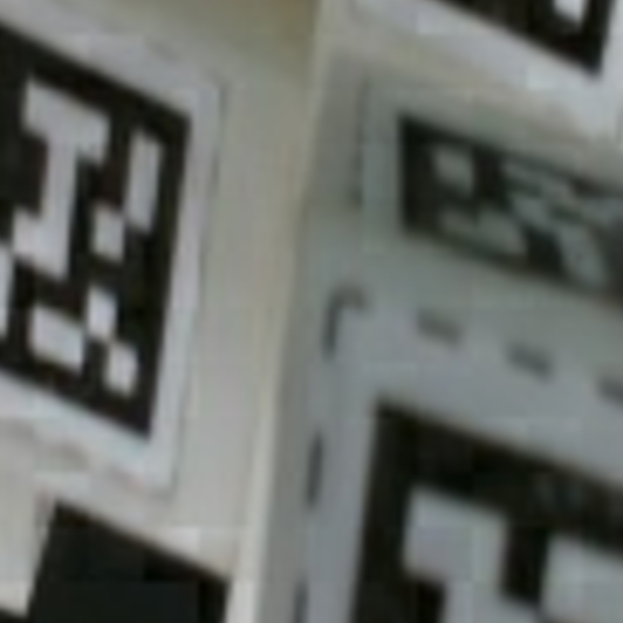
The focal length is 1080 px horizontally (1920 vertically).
From where this photo was taken, how far away is the point at (85, 585)? Answer in a sentence.
=> As far as I can tell, the point at (85, 585) is 0.227 m from the camera.
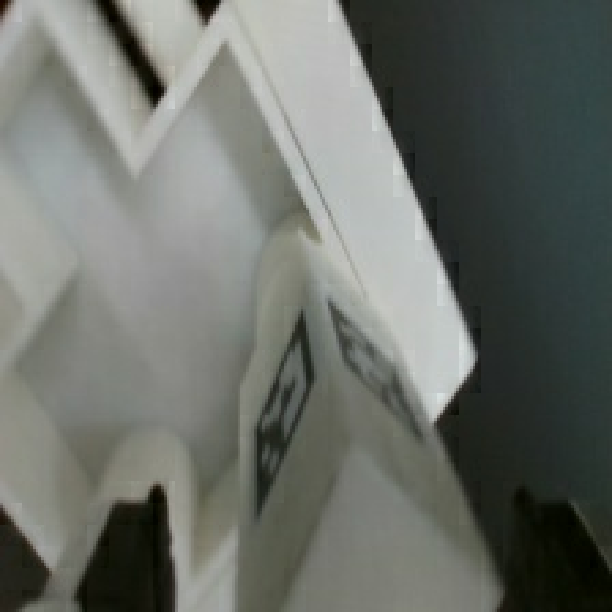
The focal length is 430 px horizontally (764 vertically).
From where this photo was taken, how far away is the point at (378, 64)? Answer in a sentence.
=> As far as I can tell, the point at (378, 64) is 0.142 m from the camera.
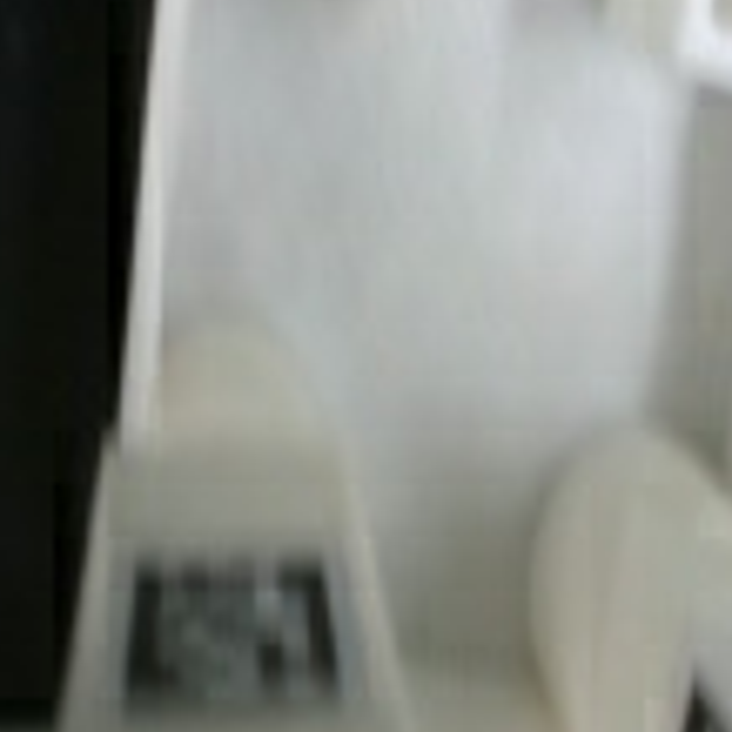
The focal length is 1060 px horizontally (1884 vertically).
From where this photo was taken, how far away is the point at (446, 117)? Answer in a sentence.
=> As far as I can tell, the point at (446, 117) is 0.172 m from the camera.
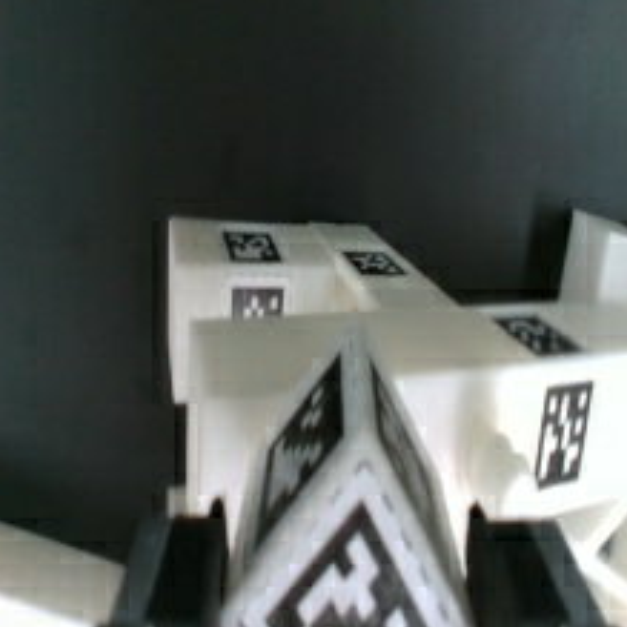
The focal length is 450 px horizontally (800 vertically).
From where this photo was taken, how far away is the point at (462, 316)? Answer in a sentence.
=> As far as I can tell, the point at (462, 316) is 0.153 m from the camera.
